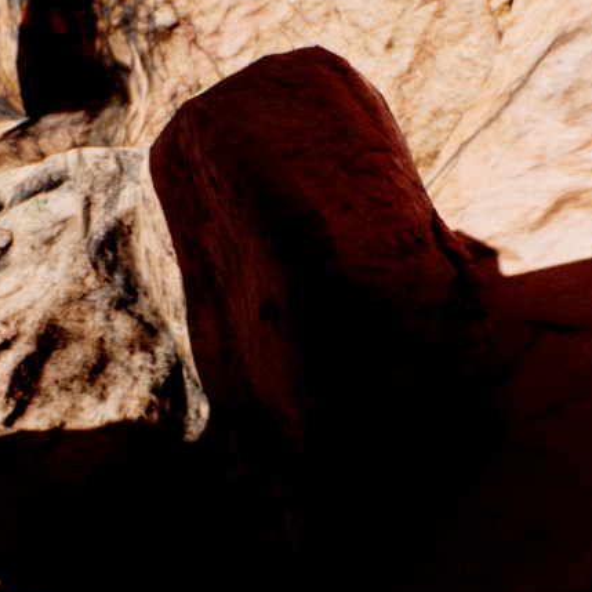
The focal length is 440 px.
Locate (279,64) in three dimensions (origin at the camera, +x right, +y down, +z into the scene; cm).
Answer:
(-11, -180, 360)

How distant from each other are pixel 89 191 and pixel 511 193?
5.89 metres

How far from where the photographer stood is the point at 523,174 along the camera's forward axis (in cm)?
640

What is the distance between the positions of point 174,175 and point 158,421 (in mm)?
2702

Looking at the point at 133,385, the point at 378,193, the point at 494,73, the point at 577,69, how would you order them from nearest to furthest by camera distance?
the point at 378,193
the point at 133,385
the point at 577,69
the point at 494,73

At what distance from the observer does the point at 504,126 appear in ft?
25.9

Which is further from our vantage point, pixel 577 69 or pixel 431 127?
pixel 431 127

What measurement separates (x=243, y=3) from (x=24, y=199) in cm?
960

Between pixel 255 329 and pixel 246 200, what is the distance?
0.96 meters

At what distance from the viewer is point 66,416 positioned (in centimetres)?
494

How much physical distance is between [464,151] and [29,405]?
26.7 ft

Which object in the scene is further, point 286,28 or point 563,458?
point 286,28

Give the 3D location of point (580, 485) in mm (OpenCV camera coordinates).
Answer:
(2061, 1371, 2909)

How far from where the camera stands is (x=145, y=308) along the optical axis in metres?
5.77

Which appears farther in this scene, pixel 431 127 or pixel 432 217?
pixel 431 127

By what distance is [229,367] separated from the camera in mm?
4097

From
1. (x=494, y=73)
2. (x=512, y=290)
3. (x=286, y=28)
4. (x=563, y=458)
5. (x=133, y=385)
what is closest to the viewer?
(x=563, y=458)

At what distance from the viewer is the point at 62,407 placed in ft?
16.4

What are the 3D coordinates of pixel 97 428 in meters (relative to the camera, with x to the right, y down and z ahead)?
(-2.07, 1.42, 4.89)

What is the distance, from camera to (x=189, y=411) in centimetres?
540

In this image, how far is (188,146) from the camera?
3.69 metres

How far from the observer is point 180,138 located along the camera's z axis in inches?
153

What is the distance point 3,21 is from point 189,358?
14374mm
